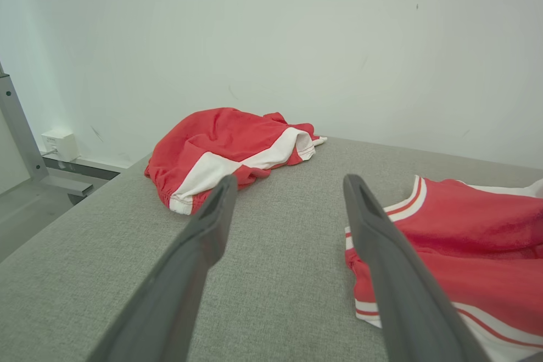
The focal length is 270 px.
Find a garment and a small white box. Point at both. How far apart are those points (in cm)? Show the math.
Garment: pixel (227, 141), depth ~ 37.4 cm
Small white box: pixel (60, 141), depth ~ 81.6 cm
Difference across the image ~ 63.3 cm
Depth difference = 81.6 - 37.4 = 44.2 cm
Distance = sqrt(difference across the image**2 + depth difference**2) = sqrt(63.3**2 + 44.2**2) = 77.2 cm
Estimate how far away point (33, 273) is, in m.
0.230
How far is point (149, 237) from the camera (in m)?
0.263
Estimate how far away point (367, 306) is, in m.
0.195
